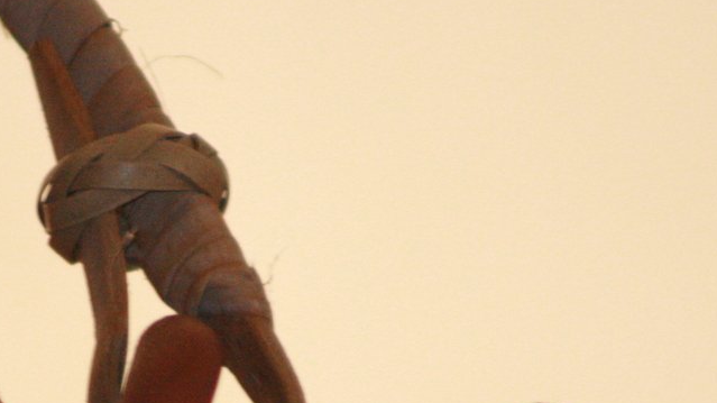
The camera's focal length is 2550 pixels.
length (the bamboo strip knot @ (125,180)): 0.02 metres
